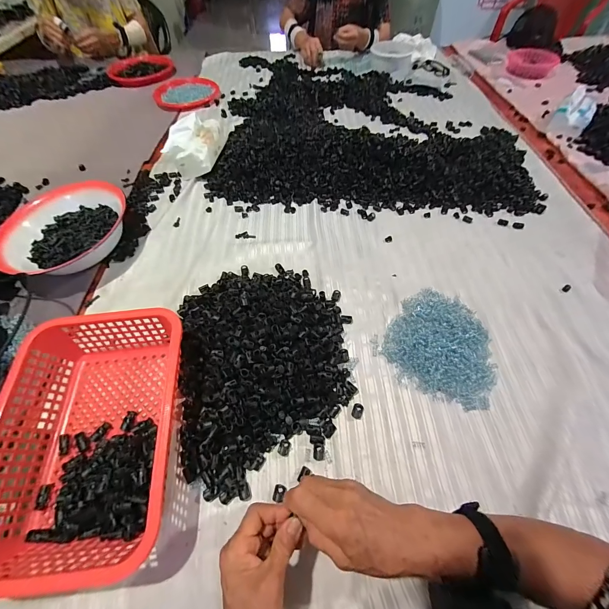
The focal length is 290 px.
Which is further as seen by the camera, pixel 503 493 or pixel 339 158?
pixel 339 158

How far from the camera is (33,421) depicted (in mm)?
383

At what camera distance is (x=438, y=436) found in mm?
407

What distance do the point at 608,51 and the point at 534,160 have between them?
748 mm

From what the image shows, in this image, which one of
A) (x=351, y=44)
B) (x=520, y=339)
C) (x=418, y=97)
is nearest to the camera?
(x=520, y=339)

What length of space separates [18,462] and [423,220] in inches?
30.79

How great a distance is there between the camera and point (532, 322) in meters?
0.51

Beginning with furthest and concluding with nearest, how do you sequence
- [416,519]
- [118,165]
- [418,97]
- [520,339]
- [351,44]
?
1. [351,44]
2. [418,97]
3. [118,165]
4. [520,339]
5. [416,519]

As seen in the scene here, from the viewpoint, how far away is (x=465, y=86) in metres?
0.98

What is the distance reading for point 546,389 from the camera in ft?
1.44

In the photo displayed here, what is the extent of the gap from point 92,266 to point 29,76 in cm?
108.2

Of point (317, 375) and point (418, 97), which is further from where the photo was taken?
point (418, 97)

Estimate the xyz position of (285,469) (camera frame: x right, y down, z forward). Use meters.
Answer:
(-0.025, 0.221, 0.387)

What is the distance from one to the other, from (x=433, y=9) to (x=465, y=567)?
2.55 meters

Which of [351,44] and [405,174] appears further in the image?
[351,44]

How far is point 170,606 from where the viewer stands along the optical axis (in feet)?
1.04

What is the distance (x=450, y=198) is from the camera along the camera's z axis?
2.170ft

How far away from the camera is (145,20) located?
1188 mm

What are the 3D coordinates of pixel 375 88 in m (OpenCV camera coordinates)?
(0.238, -0.728, 0.974)

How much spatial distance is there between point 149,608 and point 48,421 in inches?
10.47

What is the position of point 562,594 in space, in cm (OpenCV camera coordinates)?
(21.7, 24.4, 24.3)

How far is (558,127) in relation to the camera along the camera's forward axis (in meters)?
0.81

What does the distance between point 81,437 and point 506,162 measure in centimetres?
97.8
